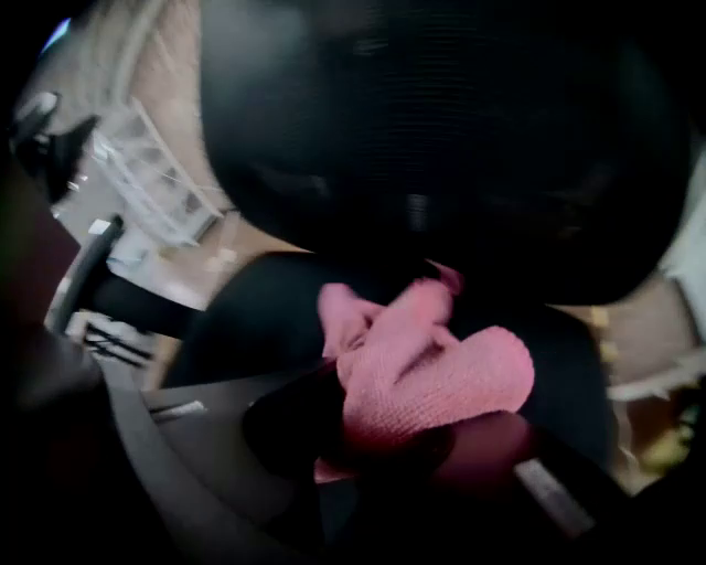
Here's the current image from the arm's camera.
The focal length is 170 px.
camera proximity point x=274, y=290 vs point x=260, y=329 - Point x=260, y=329
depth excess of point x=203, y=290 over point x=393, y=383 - 42.2 inches
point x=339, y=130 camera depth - 3.6 inches
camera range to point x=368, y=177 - 4.4 inches
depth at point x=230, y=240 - 55.7 inches
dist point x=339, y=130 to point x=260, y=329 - 7.5 inches
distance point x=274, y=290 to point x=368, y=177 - 6.3 inches
